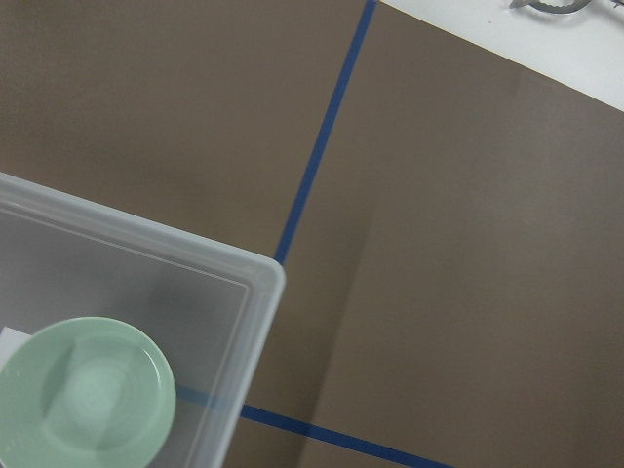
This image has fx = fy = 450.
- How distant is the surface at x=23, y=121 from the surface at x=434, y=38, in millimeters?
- 382mm
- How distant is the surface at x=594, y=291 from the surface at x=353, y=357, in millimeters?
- 254mm
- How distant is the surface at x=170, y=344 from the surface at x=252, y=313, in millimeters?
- 70mm
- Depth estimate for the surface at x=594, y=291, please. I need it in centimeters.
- 44.7cm
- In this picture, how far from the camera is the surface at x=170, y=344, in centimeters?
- 36.7cm
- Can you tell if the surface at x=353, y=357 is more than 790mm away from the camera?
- no
